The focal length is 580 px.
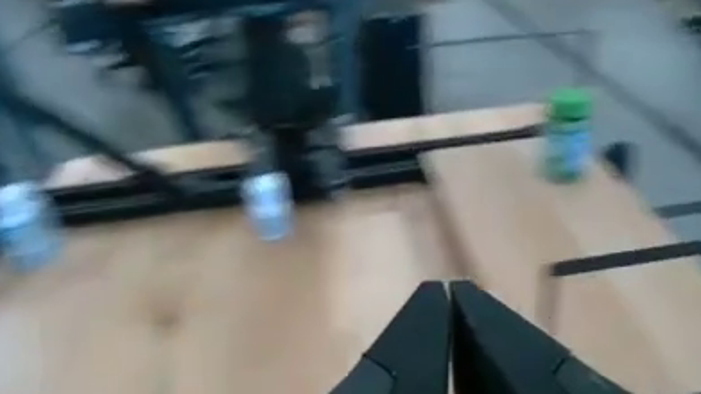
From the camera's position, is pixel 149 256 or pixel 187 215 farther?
pixel 187 215

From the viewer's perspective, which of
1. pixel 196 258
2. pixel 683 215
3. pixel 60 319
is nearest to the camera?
pixel 60 319

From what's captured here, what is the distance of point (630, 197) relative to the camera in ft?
1.96

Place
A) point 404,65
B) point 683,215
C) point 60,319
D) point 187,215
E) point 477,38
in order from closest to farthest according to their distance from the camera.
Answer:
point 60,319
point 187,215
point 683,215
point 404,65
point 477,38

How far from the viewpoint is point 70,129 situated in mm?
684

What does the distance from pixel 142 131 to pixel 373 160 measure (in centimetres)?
247.4

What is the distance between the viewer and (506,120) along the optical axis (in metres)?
0.88

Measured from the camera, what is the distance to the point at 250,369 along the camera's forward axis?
1.688 feet

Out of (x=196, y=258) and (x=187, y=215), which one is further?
(x=187, y=215)

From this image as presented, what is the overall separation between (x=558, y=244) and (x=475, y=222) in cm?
8.6

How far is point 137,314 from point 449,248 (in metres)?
0.33

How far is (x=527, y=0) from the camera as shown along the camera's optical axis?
175.72 inches

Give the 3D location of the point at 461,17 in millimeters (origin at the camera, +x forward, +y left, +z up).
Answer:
(4257, -832, 1334)

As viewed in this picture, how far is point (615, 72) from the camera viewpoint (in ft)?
11.07

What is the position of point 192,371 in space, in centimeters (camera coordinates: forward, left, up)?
(52.0, 13.7, -15.4)

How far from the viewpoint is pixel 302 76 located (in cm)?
67.0

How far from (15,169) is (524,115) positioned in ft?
2.32

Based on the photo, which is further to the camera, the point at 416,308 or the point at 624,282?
the point at 624,282

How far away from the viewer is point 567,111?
1.954ft

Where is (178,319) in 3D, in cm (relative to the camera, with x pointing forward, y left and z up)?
(57.9, 16.6, -12.0)

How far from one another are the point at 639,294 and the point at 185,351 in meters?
0.41

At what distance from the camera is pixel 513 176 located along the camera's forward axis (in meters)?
0.66

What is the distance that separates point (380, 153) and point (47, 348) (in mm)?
452
